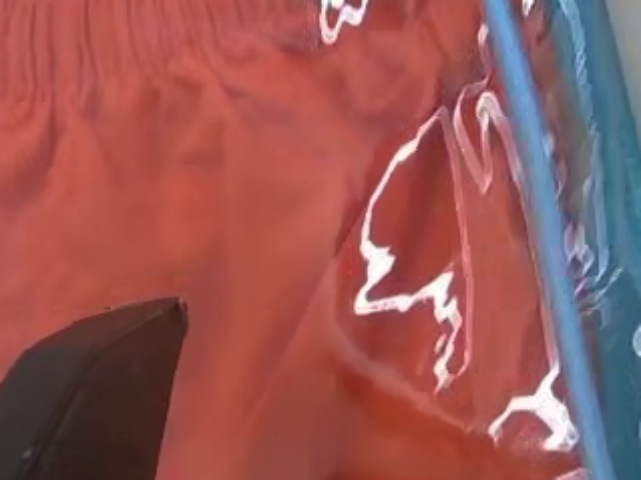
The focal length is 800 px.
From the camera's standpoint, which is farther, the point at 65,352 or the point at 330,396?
the point at 330,396

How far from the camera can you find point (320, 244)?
117 millimetres

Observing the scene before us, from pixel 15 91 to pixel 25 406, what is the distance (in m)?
0.093

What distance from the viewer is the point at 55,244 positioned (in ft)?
0.445

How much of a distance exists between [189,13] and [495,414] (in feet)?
0.290

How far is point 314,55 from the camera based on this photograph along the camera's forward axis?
130mm

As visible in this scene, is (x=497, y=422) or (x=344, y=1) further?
(x=344, y=1)

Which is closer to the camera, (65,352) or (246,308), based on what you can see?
(65,352)

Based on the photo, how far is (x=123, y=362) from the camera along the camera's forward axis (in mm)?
81

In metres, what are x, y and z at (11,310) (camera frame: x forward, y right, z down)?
(0.134, -0.050, 0.012)

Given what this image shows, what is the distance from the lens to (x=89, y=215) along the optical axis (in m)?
0.135

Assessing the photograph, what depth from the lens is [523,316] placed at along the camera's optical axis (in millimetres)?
102

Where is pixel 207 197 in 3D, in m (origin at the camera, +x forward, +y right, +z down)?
(0.128, -0.017, -0.007)

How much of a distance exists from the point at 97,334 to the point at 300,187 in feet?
0.157

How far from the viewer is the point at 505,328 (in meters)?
0.102

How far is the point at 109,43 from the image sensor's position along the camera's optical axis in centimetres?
14.6

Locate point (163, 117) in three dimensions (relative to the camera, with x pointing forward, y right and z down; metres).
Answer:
(0.136, -0.026, -0.020)

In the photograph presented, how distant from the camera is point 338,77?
0.417ft

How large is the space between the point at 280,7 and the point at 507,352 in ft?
0.234

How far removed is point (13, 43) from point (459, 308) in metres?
0.100
